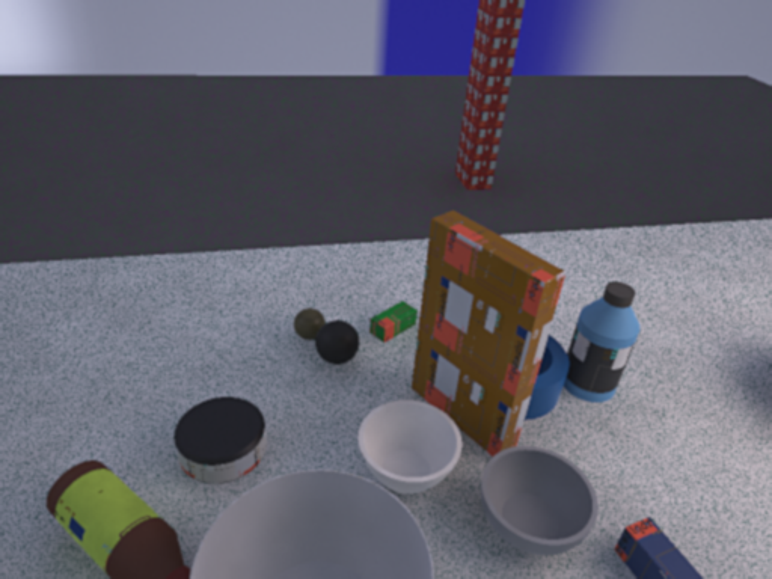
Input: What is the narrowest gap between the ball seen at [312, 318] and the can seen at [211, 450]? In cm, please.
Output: 13
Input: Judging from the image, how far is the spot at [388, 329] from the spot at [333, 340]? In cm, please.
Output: 9
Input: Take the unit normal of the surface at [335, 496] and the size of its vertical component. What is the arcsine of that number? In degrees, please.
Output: 10
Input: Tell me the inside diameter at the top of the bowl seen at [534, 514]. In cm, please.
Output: 9
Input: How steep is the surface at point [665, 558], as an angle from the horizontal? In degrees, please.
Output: 1
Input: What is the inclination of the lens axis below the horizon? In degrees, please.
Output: 35
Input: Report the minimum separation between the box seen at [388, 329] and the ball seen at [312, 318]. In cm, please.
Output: 5
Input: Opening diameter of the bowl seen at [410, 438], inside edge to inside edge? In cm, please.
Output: 9
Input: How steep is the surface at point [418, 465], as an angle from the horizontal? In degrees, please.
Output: 1
